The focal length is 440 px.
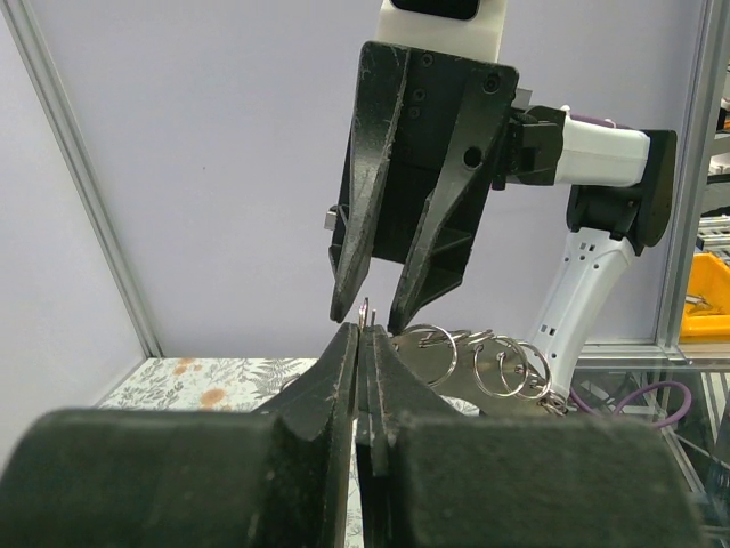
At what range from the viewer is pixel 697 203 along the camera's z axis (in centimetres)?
64.4

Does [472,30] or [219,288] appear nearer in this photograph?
[472,30]

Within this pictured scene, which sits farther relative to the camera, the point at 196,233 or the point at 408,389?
the point at 196,233

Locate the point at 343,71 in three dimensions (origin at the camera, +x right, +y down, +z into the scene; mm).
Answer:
(-37, -325, 688)

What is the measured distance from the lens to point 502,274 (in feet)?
2.572

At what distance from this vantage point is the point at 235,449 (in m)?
0.032

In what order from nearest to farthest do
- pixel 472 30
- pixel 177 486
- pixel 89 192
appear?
1. pixel 177 486
2. pixel 472 30
3. pixel 89 192

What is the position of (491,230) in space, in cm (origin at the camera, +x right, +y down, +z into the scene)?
(20.9, -8.5, 75.3)

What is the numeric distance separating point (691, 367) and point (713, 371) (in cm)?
3.2

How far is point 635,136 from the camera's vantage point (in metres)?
0.435

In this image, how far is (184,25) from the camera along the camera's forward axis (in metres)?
0.702

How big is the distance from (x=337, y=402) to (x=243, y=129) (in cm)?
76.0

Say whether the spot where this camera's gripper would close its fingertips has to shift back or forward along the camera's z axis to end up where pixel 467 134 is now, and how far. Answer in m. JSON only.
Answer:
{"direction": "forward", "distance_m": 0.036}

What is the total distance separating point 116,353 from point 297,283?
0.417 m

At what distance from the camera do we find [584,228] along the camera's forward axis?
1.642ft

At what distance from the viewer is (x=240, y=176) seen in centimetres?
79.6

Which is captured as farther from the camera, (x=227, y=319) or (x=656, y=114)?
(x=227, y=319)

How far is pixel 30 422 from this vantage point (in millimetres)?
735

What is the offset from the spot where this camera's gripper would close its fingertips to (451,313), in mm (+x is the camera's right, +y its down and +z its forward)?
(161, 44, 688)

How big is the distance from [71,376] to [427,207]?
0.881 meters

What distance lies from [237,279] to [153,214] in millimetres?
205

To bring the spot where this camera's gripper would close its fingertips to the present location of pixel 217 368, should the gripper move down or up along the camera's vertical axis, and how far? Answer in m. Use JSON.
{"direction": "down", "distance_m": 0.158}

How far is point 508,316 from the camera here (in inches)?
32.17

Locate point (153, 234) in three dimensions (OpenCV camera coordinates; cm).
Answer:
(-42.9, -9.1, 88.2)

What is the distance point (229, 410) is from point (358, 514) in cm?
32.2

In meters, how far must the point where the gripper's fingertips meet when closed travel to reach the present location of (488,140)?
0.100

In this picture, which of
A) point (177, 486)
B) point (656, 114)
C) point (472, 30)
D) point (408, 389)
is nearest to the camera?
point (177, 486)
